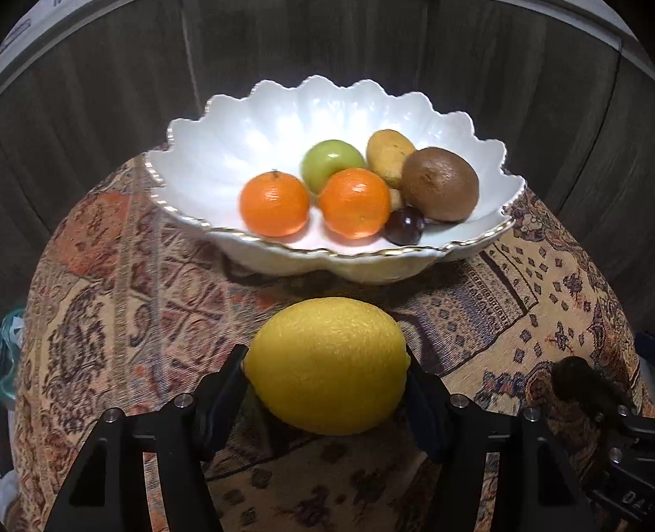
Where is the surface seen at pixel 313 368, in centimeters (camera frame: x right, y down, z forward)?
(-0.4, 3.3, 8.1)

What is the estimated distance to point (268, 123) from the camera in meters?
0.25

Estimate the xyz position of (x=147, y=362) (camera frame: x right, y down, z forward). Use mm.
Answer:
(-106, 56, 123)

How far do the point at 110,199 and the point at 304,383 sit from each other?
1.004 ft

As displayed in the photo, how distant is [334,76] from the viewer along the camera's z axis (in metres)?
0.40

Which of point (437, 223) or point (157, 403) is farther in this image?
point (437, 223)

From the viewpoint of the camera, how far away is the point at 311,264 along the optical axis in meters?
0.11

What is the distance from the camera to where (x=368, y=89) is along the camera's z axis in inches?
10.32

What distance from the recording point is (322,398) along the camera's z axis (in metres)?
0.08

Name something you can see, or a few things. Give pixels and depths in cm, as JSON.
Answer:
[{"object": "woven cloth", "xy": [121, 298], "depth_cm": 14.8}, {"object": "white scalloped bowl", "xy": [246, 130], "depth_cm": 24.0}]

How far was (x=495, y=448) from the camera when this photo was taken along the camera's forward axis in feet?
0.18

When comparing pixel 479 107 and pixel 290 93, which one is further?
pixel 479 107

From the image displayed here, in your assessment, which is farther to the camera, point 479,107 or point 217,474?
point 479,107

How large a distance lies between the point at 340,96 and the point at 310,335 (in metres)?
0.29

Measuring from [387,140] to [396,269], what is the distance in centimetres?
15.1

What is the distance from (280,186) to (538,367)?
0.669 ft

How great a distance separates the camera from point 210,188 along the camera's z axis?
0.616 feet

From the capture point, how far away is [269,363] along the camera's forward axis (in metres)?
0.09
